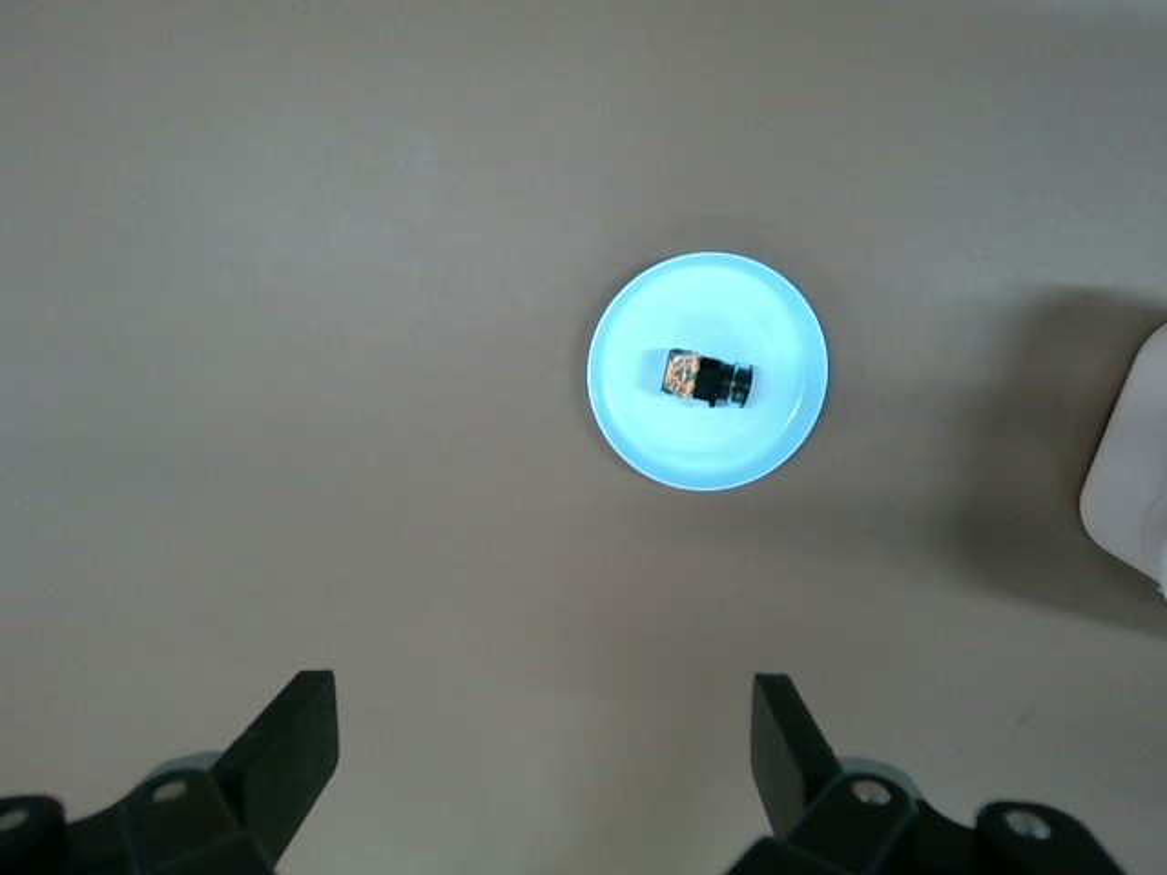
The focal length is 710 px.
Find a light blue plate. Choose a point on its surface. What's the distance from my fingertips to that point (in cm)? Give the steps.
Where the fingertips would meet: pixel (544, 712), depth ≈ 16.4 cm
Light blue plate: pixel (719, 305), depth ≈ 55.2 cm
Ahead = object depth - fingertip depth = 55.2 - 16.4 = 38.8 cm
Right of the fingertips ≈ 11.2 cm
Down from the fingertips ≈ -17.2 cm
Total distance = √(ahead² + right² + down²) = √(38.8² + 11.2² + (-17.2)²) = 43.9 cm
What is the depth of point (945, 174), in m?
0.531
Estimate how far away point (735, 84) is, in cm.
52.8
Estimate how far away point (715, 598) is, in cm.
60.5
